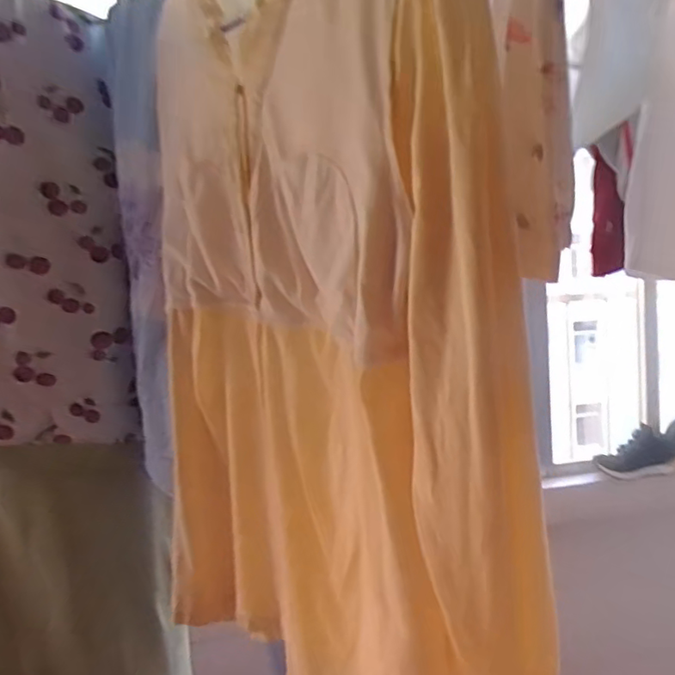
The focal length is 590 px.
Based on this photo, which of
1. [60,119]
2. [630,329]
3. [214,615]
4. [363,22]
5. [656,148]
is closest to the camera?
[363,22]

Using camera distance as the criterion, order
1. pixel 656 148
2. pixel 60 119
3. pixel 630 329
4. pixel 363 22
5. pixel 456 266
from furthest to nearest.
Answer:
1. pixel 630 329
2. pixel 60 119
3. pixel 656 148
4. pixel 363 22
5. pixel 456 266

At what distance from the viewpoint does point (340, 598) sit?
19.70 inches

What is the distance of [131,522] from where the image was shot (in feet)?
3.077

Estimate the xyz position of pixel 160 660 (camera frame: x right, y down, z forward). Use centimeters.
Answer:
(-25.9, 50.5, 98.7)

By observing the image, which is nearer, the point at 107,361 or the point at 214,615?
the point at 214,615

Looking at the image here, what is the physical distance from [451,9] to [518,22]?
105mm

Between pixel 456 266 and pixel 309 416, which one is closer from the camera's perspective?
pixel 456 266

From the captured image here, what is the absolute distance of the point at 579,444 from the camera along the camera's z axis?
1589mm

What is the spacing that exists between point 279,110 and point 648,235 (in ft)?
1.330

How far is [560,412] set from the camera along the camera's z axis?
1.610m

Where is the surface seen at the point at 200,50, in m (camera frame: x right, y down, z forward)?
(-0.116, -0.265, 0.594)

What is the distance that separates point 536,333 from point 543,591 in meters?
1.124

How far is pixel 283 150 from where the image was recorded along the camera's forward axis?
1.601ft

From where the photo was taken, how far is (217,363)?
2.130 feet

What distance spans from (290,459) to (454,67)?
33.8 cm

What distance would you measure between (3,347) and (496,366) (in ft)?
2.223

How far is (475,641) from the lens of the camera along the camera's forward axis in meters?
0.355

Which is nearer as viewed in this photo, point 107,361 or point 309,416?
point 309,416

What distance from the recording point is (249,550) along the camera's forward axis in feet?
2.118

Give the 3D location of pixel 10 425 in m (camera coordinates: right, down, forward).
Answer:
(-0.384, 0.110, 0.832)

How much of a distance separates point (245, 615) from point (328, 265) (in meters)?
0.406

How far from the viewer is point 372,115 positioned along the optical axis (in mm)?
390
